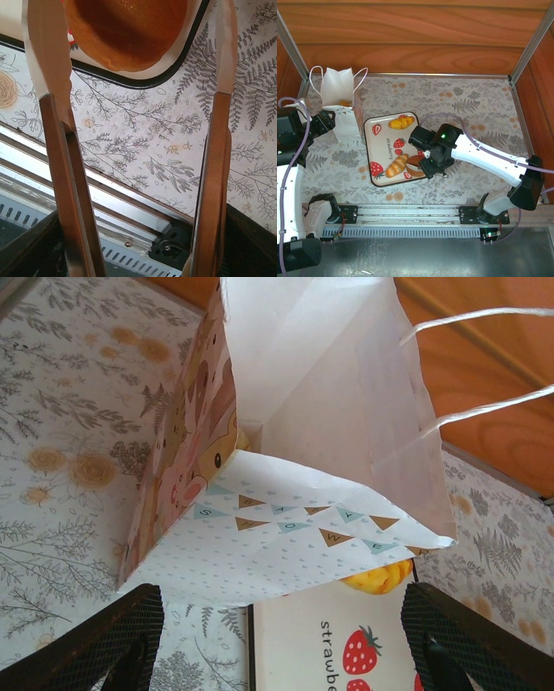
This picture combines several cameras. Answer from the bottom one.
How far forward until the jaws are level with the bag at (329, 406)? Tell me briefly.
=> 8.5 inches in the pointing direction.
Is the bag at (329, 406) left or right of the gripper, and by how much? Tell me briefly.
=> That's 1.6 inches right.
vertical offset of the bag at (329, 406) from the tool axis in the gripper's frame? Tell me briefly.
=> That's 0.1 inches up, gripper frame.
